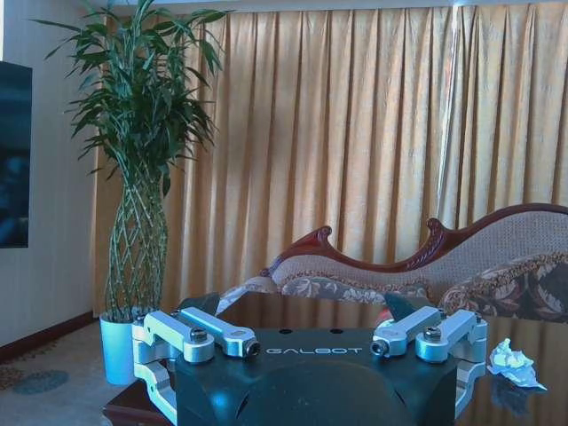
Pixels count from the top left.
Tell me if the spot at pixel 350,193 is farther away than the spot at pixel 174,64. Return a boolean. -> True
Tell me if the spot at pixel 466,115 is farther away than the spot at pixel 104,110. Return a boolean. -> True
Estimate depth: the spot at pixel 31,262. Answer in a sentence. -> The z-distance from the camera to the spot at pixel 31,262 is 7.0 feet.
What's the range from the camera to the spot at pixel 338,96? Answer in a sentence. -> The spot at pixel 338,96 lies at roughly 7.7 feet from the camera.
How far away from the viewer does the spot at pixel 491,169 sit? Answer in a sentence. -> The spot at pixel 491,169 appears at a camera distance of 7.4 feet.
